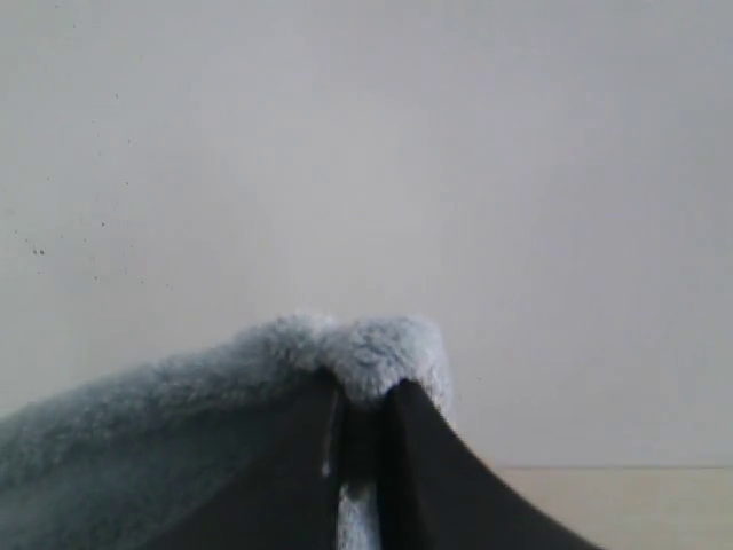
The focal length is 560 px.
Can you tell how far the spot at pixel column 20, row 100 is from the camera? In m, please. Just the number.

0.555

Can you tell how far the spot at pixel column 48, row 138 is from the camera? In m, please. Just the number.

0.568

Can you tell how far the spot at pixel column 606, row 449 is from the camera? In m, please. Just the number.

0.662

